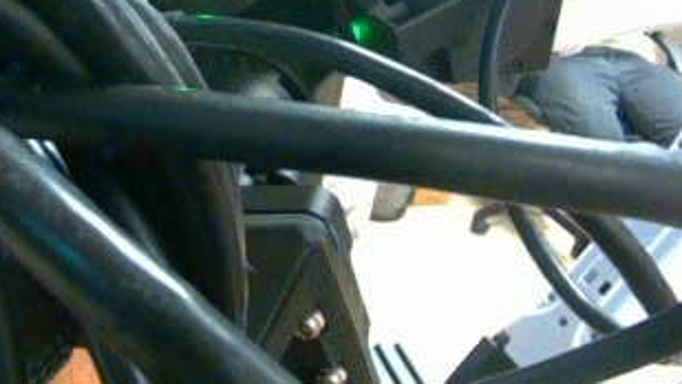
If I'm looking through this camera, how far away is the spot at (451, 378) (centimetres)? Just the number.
47.1
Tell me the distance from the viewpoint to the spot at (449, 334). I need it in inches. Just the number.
84.9
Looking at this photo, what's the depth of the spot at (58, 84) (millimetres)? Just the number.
73
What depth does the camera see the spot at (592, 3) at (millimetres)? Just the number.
298
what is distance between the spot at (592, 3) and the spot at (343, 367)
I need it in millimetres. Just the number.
190
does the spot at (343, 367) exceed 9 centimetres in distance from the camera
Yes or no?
Yes
